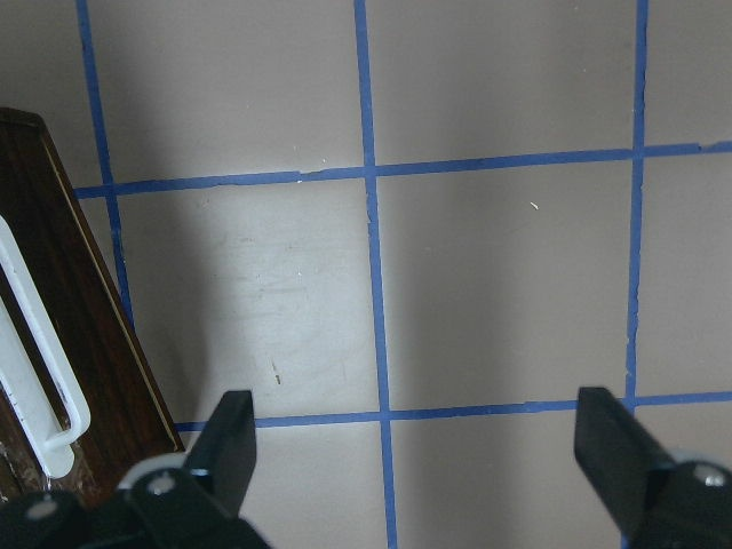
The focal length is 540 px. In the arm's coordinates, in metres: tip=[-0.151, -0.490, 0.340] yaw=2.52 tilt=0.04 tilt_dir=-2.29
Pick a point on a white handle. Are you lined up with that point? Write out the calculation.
White handle: at (49, 440)
Spot straight below the gripper: (394, 254)
Error right in the picture ≈ -0.231 m
Error up in the picture ≈ -0.100 m
Picture right, in the arm's axes = (cos(yaw), sin(yaw)) = (cos(2.52), sin(2.52)) = (-0.813, 0.582)
Picture up, in the arm's axes = (-sin(yaw), cos(yaw)) = (-0.582, -0.813)
Move = error right × picture right + error up × picture up = -0.231 × (-0.813, 0.582) + (-0.100) × (-0.582, -0.813) = (0.246, -0.053) m
New position = tip + move = (-0.151, -0.490) + (0.246, -0.053) = (0.095, -0.543) m
Distance to move = √(0.246² + (-0.053)²) = 0.252 m
Lined up (within 0.02 m)? 0.252 ≥ 0.02, so no
